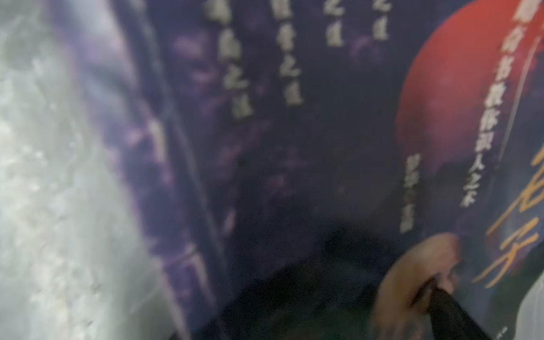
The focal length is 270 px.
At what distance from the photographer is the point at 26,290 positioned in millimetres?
93

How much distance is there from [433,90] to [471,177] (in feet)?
0.115

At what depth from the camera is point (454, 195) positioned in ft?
0.256

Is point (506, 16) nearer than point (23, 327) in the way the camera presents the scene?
Yes

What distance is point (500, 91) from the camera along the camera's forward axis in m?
0.061

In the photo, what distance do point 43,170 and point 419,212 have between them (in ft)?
0.361

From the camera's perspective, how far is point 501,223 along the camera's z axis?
3.53 inches

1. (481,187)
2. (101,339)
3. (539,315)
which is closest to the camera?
(481,187)

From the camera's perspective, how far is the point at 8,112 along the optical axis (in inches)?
3.44

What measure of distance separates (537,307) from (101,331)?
0.257m

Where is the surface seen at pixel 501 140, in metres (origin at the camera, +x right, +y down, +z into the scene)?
(0.070, -0.008, 0.070)

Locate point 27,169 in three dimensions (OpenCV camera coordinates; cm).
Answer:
(-6.5, -0.1, 9.0)

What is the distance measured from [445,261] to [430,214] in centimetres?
2.5

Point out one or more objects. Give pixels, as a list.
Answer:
- cover (339, 92)

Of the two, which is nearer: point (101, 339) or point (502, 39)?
point (502, 39)

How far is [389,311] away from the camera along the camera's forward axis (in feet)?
0.305

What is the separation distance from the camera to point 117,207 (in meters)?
0.096

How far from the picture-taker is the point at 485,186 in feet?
0.258
